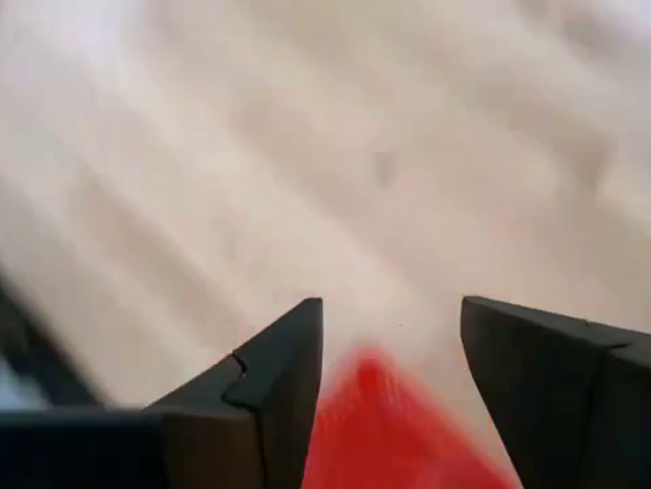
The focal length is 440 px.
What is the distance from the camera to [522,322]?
0.079 metres

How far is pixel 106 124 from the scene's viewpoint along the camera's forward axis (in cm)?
36.6

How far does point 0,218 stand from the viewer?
0.351 meters

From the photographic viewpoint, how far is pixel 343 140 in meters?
0.338

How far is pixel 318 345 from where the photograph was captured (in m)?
0.098

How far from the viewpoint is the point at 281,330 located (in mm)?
85

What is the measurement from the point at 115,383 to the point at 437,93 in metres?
0.313

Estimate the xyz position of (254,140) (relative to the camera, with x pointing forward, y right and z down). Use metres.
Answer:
(0.346, -0.054, -0.081)

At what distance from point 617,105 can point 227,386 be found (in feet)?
1.226

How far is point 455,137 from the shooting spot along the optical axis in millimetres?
329

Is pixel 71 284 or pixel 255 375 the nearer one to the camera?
pixel 255 375

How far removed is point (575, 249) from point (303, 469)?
27.7cm

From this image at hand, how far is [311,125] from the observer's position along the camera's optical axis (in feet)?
1.131

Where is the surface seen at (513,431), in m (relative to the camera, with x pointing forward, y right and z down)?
(0.080, 0.035, 0.035)

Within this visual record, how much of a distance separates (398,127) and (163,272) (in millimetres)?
204

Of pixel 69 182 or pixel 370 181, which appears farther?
pixel 69 182

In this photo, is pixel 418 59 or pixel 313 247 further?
pixel 418 59
